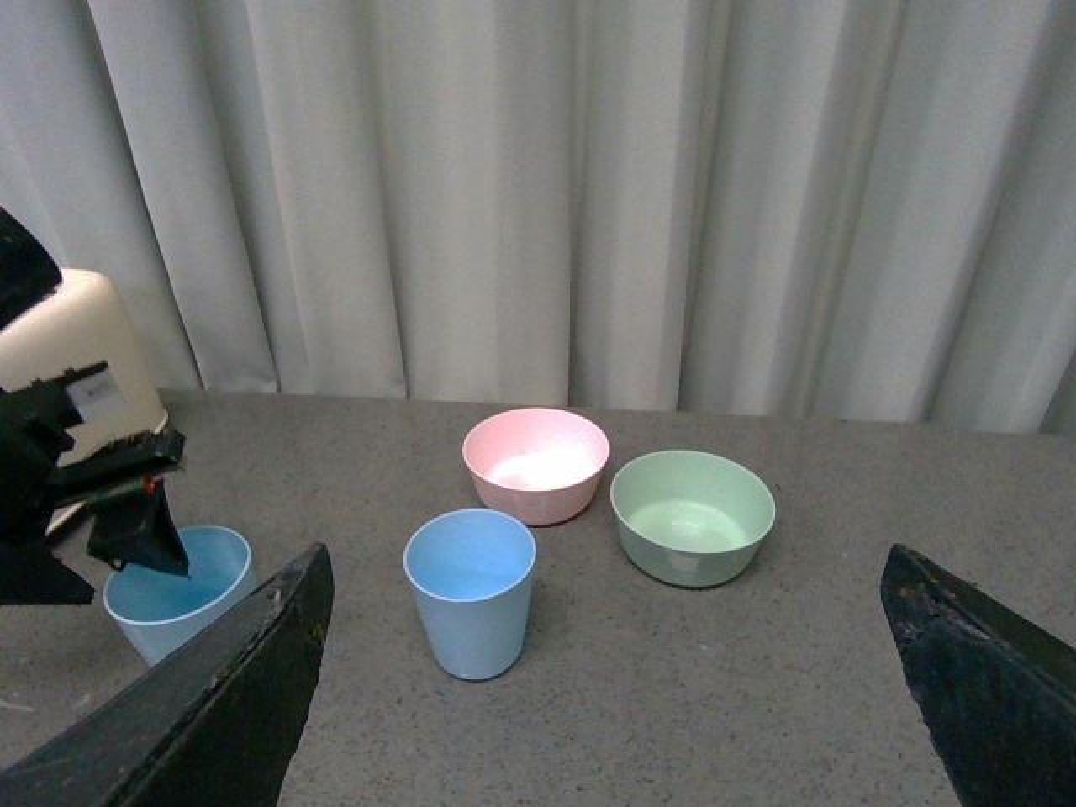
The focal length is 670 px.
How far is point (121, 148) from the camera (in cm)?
59.3
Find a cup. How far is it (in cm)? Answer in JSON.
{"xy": [468, 559], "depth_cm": 43.0}
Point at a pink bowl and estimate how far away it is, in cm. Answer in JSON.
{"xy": [535, 461], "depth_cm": 60.1}
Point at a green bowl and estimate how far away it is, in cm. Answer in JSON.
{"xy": [693, 511], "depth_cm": 53.8}
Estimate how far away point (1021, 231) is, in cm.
59.6
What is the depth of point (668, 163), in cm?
56.5
